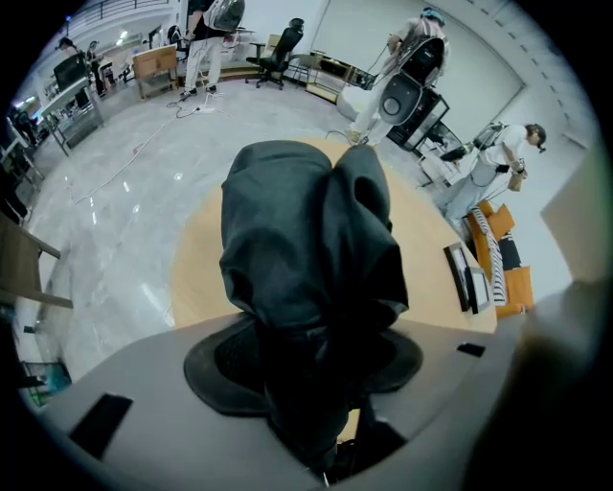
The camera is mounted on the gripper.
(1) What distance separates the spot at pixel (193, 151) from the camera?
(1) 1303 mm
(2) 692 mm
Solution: 2
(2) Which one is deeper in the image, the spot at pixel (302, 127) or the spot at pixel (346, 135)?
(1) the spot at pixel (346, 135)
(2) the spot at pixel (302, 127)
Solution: 1
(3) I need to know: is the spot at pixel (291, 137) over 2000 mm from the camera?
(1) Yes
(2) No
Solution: 2
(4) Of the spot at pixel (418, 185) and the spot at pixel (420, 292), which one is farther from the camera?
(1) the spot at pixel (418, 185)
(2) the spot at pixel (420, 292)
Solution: 1
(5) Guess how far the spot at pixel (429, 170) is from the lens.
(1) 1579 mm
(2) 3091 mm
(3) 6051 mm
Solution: 1
